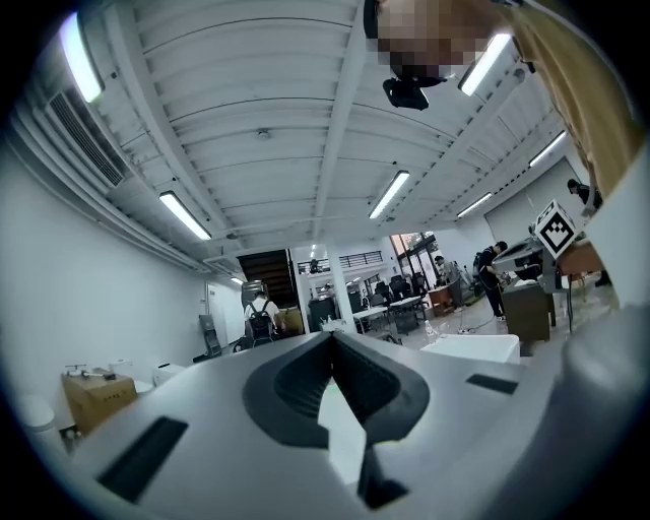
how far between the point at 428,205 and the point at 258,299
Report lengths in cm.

405.3 centimetres

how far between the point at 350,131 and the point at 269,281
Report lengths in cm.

372.7 centimetres

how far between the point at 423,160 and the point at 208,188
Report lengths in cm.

309.3 centimetres

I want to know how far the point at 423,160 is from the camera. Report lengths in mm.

1914 millimetres

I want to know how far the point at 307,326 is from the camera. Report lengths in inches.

120.2 inches

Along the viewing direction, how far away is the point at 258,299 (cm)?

227.3 centimetres

